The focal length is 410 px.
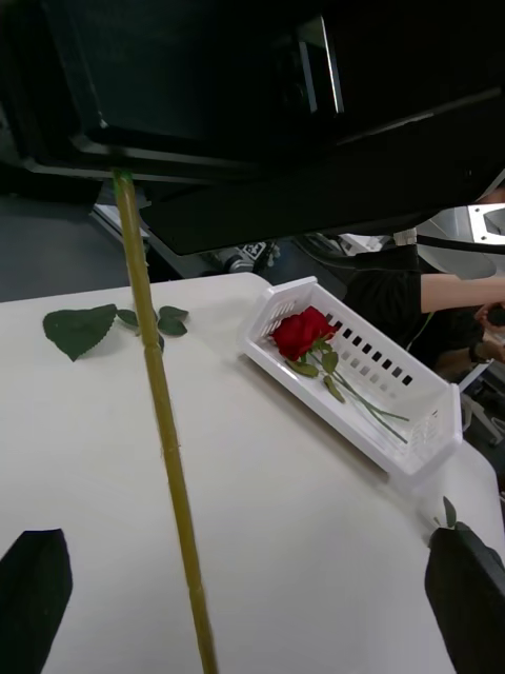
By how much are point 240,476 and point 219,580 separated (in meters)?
0.127

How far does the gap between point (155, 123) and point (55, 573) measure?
0.333ft

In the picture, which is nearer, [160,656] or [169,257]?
[160,656]

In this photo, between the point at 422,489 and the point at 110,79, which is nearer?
the point at 110,79

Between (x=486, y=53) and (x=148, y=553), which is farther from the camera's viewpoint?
(x=148, y=553)

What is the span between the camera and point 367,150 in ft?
0.296

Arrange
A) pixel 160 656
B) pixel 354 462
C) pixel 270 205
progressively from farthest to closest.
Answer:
pixel 354 462 → pixel 160 656 → pixel 270 205

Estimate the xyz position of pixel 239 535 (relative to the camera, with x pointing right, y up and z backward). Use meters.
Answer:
(-0.011, -0.198, -0.410)

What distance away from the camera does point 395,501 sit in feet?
1.953

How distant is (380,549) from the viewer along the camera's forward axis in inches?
19.72

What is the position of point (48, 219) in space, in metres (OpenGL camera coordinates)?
(-1.181, 0.690, -2.403)

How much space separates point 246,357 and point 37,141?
0.643 m

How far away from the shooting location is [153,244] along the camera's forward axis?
2381mm

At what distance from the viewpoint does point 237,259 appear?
2415mm

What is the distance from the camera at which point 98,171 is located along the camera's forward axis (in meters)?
0.072

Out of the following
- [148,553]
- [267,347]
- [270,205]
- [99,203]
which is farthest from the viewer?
[99,203]

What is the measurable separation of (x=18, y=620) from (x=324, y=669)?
365 millimetres

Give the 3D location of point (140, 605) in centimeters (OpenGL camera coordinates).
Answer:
(-8.4, -20.5, -31.2)

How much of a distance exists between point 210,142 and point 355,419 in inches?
27.01

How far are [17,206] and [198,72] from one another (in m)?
2.699

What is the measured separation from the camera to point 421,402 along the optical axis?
80.8 cm

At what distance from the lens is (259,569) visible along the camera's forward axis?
1.283 feet

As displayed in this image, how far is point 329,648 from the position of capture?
1.196ft
